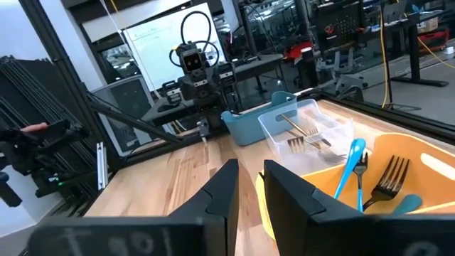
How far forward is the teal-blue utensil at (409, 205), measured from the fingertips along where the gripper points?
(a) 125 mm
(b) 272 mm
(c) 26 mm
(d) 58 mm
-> a
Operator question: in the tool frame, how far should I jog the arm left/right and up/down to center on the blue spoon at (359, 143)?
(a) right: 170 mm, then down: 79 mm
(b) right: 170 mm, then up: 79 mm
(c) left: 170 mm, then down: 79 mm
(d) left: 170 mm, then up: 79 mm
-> a
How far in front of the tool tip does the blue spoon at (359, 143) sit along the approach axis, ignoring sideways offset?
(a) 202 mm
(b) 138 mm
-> a
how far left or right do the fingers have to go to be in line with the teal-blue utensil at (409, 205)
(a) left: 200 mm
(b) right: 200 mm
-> b
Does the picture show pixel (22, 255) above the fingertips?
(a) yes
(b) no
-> b
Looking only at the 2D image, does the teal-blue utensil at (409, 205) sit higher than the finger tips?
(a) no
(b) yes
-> a
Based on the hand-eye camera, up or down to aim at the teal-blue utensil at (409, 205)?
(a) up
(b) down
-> b
